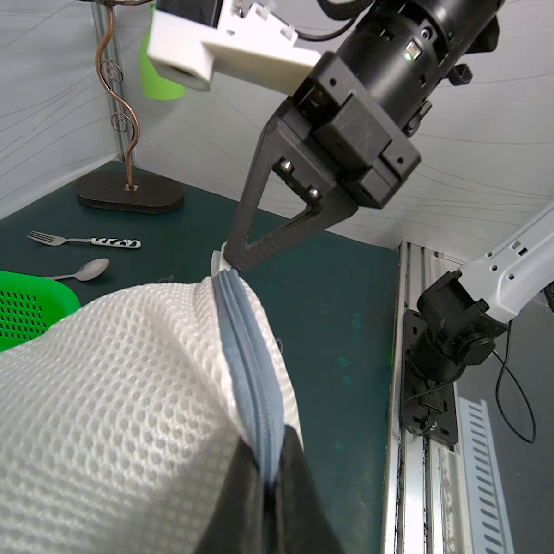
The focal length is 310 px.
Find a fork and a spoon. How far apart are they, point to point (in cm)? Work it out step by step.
Fork: pixel (49, 239), depth ≈ 54.0 cm
Spoon: pixel (95, 266), depth ≈ 49.2 cm
Difference across the image ≈ 11.6 cm
Depth difference = 54.0 - 49.2 = 4.8 cm
Total distance = √(difference across the image² + depth difference²) = √(11.6² + 4.8²) = 12.6 cm
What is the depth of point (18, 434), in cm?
8.5
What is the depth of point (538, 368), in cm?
49.3
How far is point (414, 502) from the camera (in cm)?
33.8
